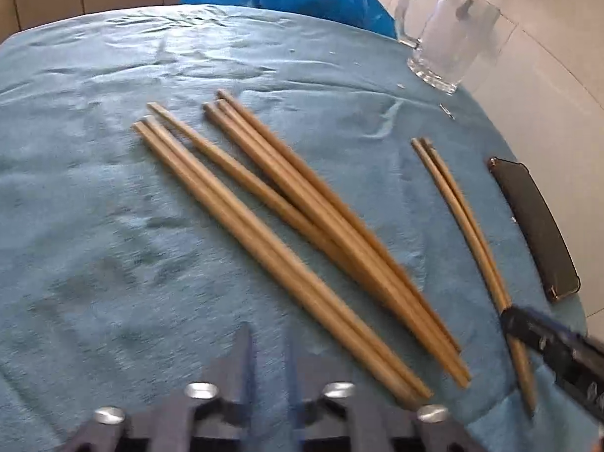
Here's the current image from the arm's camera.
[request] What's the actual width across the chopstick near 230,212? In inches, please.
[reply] The chopstick near 230,212: about 0.6 in.
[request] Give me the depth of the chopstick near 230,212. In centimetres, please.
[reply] It's 15.4 cm away.
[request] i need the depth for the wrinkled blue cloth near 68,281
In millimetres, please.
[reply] The camera is 125 mm from the wrinkled blue cloth near 68,281.
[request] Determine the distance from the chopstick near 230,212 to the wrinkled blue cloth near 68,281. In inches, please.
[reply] Close to 3.6 in.
